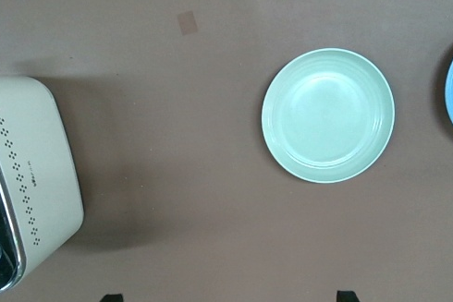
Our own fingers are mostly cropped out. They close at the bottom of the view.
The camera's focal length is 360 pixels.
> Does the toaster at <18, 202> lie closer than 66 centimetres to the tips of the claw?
yes
